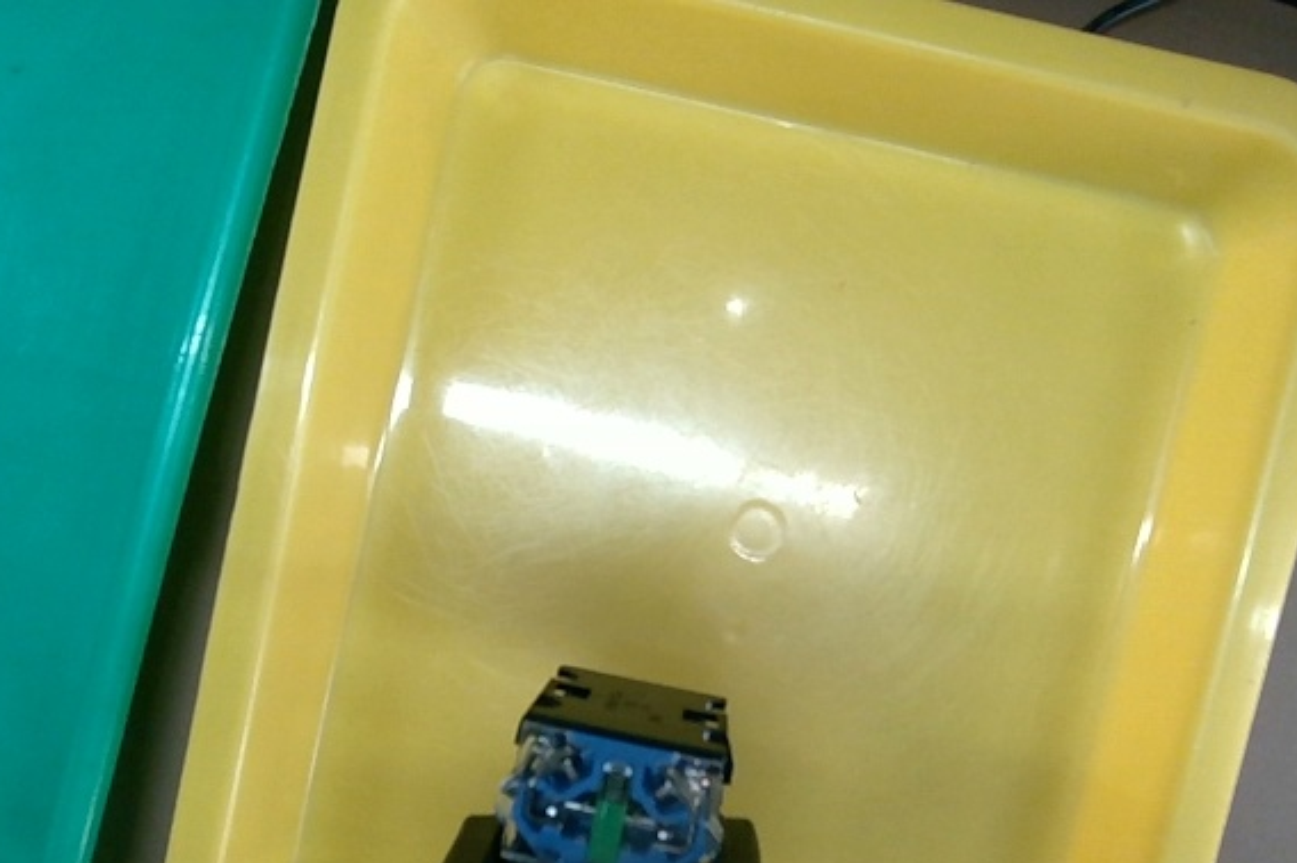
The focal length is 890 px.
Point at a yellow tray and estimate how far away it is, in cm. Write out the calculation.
Pixel: (850, 366)
Endpoints: (254, 423), (1274, 619)
Apparent span = sqrt((1274 - 254)^2 + (619 - 423)^2) = 1039 px
True span: about 26.3 cm
Depth = focal length * true span / apparent span = 890 * 26.3 / 1039 = 22.5 cm
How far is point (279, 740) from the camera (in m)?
0.239
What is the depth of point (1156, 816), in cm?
23.3
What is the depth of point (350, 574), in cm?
24.7
